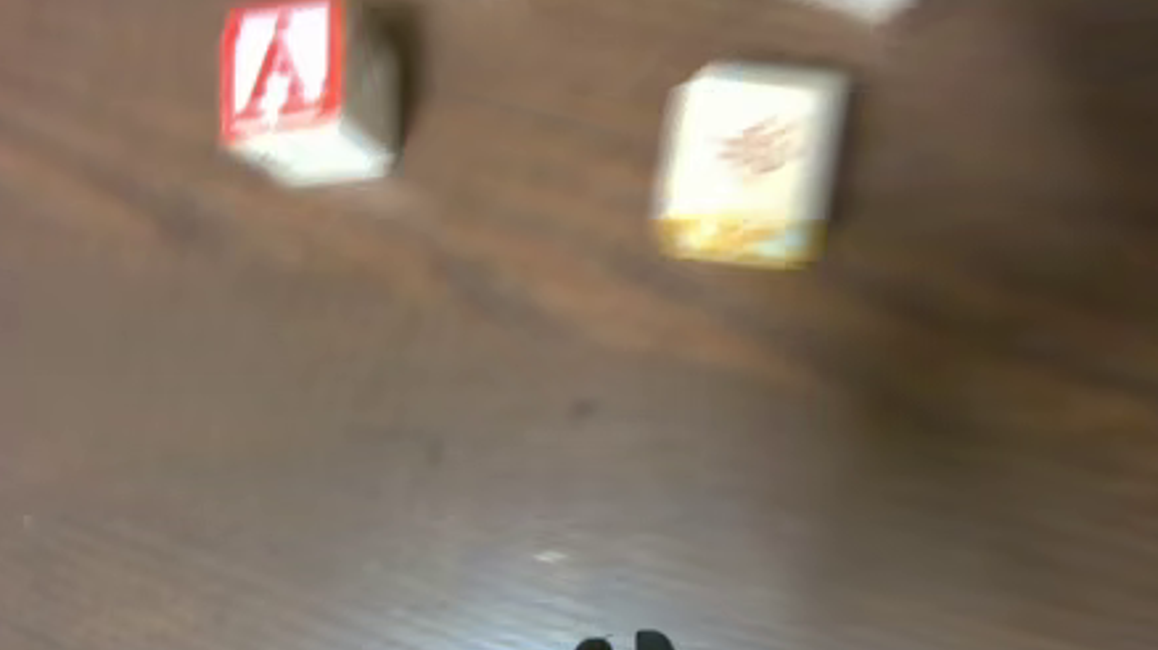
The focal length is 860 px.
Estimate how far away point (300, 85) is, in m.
0.196
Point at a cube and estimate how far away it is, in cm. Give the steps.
Pixel: (308, 54)
Endpoints: (220, 87), (397, 87)
Span in the image = 397 − 220 = 177 px
True span ≈ 4.2 cm
Depth = focal length × true span ÷ span in the image = 860 × 4.2 ÷ 177 = 20.4 cm
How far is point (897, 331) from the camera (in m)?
0.195
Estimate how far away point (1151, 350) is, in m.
0.184
